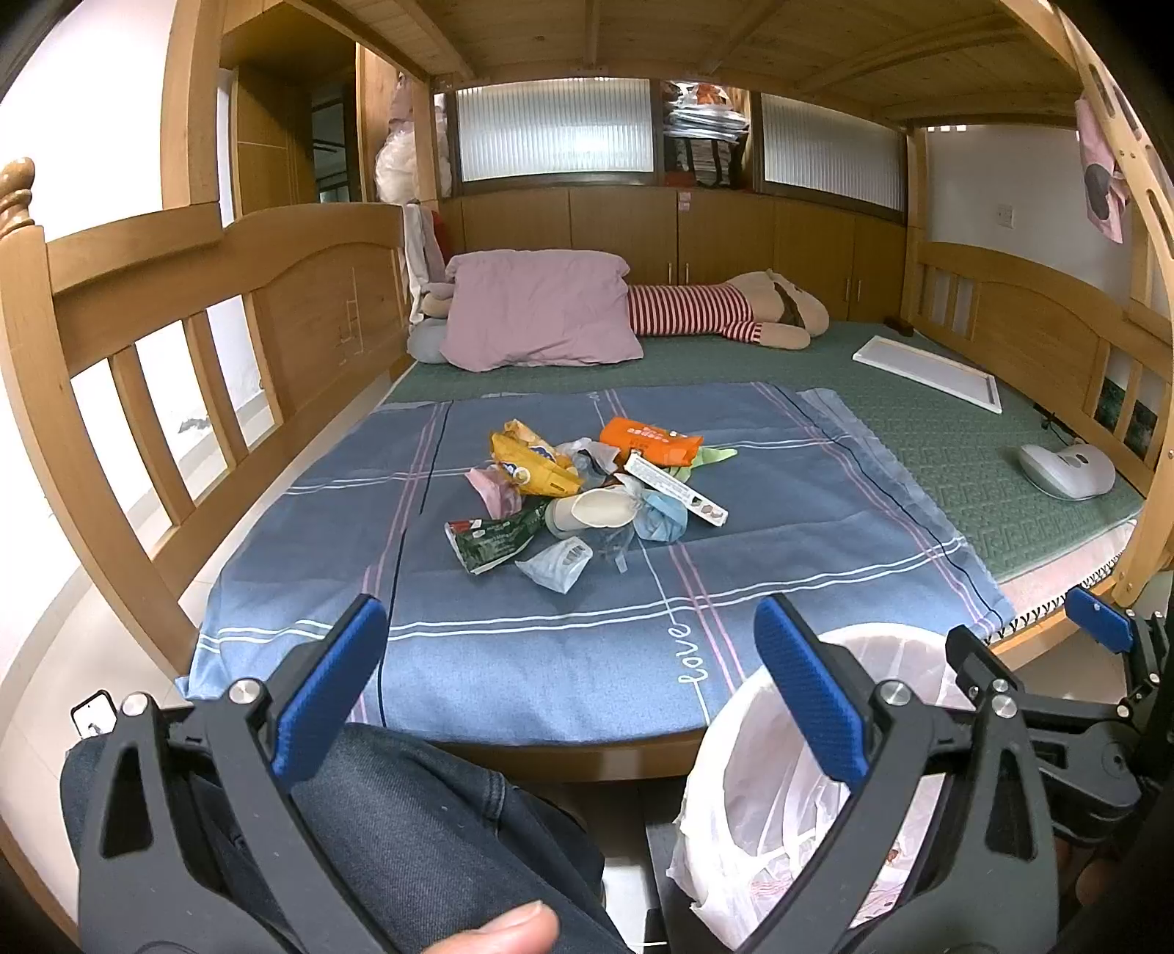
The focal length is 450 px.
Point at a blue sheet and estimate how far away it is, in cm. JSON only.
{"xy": [573, 630], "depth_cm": 41.3}
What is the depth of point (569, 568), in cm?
43.3
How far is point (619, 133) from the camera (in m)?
1.305
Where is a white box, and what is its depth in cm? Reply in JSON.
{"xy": [676, 492], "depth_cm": 51.5}
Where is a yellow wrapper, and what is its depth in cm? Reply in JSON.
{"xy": [531, 458], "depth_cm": 49.7}
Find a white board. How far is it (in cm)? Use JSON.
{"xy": [928, 370], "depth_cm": 102.2}
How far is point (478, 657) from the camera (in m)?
0.387
